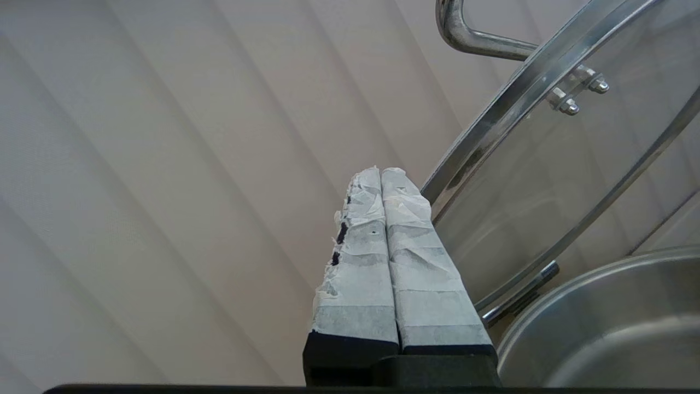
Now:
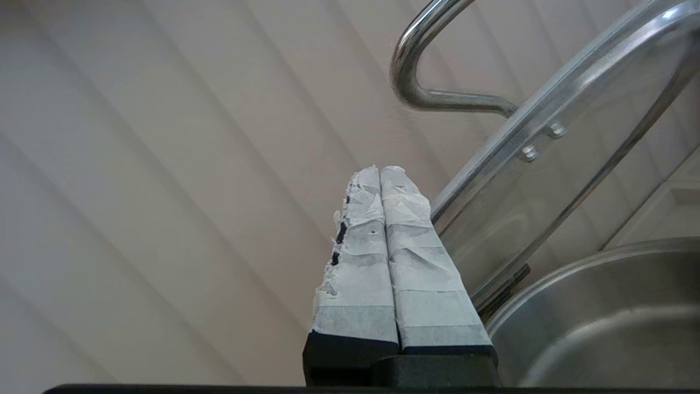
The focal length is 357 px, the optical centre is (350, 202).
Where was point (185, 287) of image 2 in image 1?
[238, 270]
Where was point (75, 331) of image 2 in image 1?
[135, 301]
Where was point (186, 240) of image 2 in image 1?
[244, 225]
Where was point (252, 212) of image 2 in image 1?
[308, 204]
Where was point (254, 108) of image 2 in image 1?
[318, 105]
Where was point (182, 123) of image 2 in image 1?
[253, 114]
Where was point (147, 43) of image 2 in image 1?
[230, 37]
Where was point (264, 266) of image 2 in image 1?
[313, 258]
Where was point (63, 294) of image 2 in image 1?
[129, 264]
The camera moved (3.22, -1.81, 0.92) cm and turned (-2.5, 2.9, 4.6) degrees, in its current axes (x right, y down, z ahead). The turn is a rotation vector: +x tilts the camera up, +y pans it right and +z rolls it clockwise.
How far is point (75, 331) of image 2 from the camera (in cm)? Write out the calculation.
In image 1: (135, 301)
Lens distortion: small
Without the rotation = (135, 301) rotated by (2.5, -2.9, -4.6) degrees = (121, 305)
Shift in x = 121 - 75 = 46 px
Pixels from centre = 121 - 350 = -229 px
Depth = (focal length × move right - pixels from centre × move ahead) / shift = (357 × 3.22 - (-229) × 0.92) / 46 = (1149.54 - (-210.68)) / 46 = 1360.22 / 46 = 29.6 cm
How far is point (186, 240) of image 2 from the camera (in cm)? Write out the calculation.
In image 1: (244, 225)
Lens distortion: small
Without the rotation = (244, 225) rotated by (2.5, -2.9, -4.6) degrees = (226, 219)
Shift in x = 226 - 186 = 40 px
Pixels from centre = 226 - 350 = -124 px
Depth = (focal length × move right - pixels from centre × move ahead) / shift = (357 × 3.22 - (-124) × 0.92) / 40 = (1149.54 - (-114.08)) / 40 = 1263.62 / 40 = 31.6 cm
